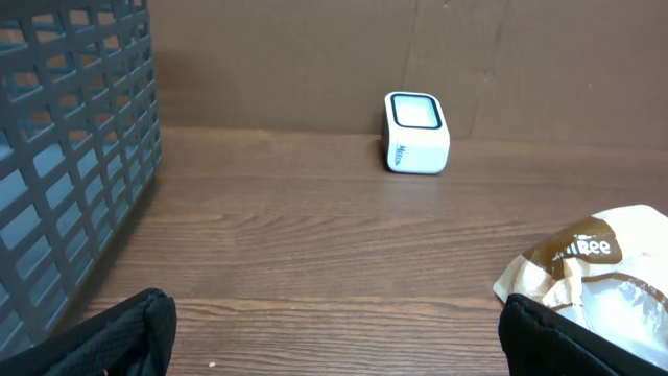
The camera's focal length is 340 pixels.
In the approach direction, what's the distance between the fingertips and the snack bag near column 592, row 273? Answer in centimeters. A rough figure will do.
14 cm.
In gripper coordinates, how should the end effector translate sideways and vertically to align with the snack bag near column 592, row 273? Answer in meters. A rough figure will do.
Right 0.20 m; down 0.10 m.
